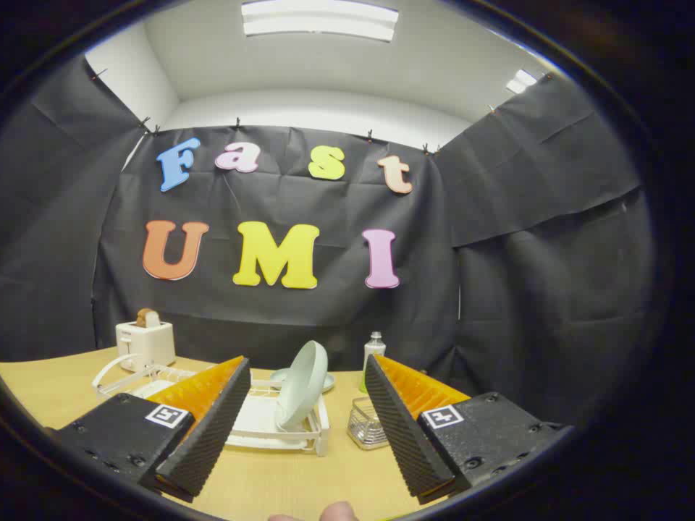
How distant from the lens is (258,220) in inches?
37.39

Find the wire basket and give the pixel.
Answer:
(366, 425)

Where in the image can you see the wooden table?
[59, 391]

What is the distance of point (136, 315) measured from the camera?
2.185 feet

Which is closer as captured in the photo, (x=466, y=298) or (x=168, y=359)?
(x=168, y=359)

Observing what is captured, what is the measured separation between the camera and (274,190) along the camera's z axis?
1.00 metres

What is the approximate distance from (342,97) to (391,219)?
4.668 feet

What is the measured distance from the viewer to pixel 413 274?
108.0 cm

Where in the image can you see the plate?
[302,386]

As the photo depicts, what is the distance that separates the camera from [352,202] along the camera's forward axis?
1.10m

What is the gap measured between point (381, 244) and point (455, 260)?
0.41 metres

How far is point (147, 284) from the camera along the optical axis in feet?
2.37

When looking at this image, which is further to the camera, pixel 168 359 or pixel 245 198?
pixel 245 198

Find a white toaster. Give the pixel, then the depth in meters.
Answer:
(145, 342), 0.399 meters

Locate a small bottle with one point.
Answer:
[373,350]

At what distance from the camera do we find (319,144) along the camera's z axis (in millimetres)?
1147

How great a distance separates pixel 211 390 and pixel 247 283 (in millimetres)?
860

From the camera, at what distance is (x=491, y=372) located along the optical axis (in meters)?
0.77

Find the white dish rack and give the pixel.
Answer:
(271, 430)

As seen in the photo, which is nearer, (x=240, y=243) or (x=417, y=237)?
(x=240, y=243)

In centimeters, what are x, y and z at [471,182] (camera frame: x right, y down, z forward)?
(67.1, -46.3, 103.5)

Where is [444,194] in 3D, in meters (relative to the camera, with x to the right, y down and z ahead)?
(0.576, -0.434, 1.219)

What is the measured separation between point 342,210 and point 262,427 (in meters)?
1.00
